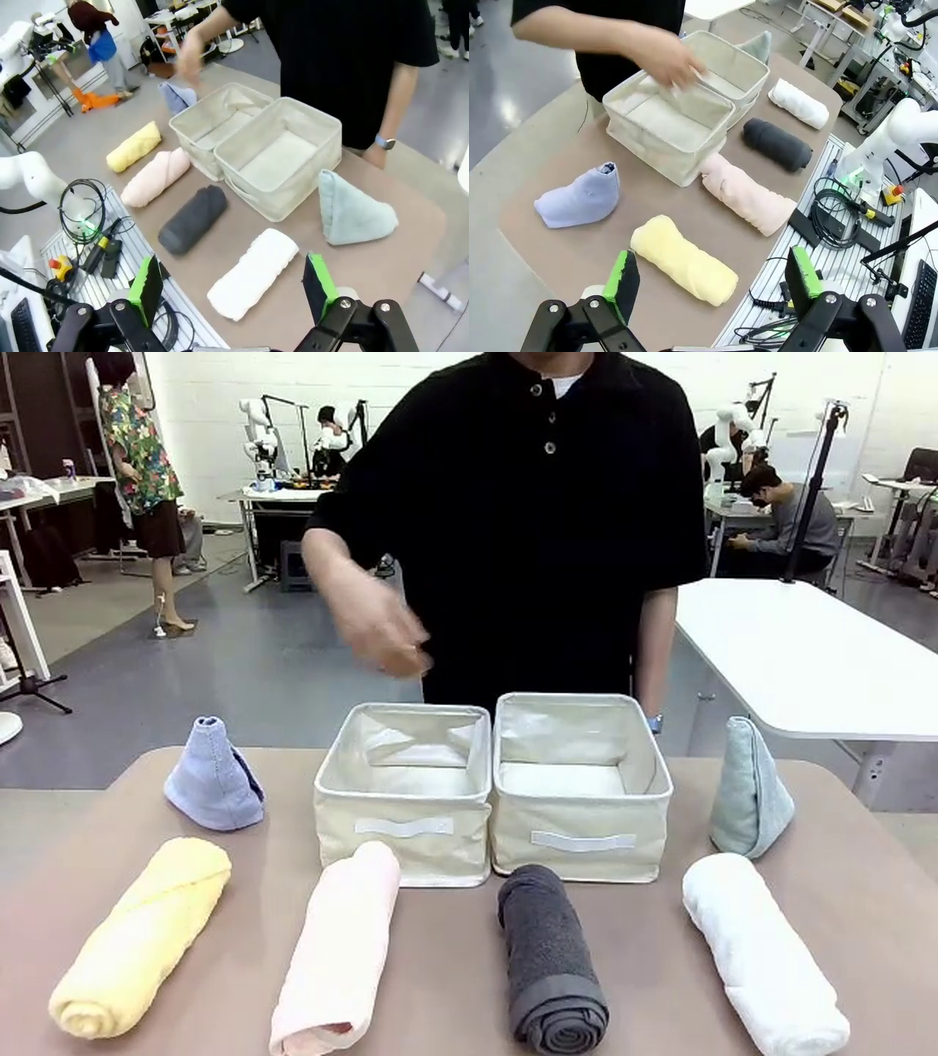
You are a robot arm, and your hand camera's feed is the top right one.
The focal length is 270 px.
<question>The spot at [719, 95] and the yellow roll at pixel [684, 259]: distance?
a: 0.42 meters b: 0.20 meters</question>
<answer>a: 0.42 meters</answer>
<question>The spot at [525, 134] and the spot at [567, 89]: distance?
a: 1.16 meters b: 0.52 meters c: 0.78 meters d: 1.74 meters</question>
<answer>b: 0.52 meters</answer>
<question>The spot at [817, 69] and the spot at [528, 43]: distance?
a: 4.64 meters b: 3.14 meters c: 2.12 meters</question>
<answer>b: 3.14 meters</answer>
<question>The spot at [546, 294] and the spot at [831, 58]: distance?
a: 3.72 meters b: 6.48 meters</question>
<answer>a: 3.72 meters</answer>
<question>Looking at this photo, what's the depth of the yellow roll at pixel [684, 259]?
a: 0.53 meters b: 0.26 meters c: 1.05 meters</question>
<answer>a: 0.53 meters</answer>
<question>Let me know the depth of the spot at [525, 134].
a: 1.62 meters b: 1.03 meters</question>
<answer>a: 1.62 meters</answer>
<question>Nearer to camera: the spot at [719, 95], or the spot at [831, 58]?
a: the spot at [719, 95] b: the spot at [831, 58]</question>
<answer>a: the spot at [719, 95]</answer>
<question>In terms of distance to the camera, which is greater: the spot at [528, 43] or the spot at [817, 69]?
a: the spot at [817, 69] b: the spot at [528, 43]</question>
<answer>a: the spot at [817, 69]</answer>
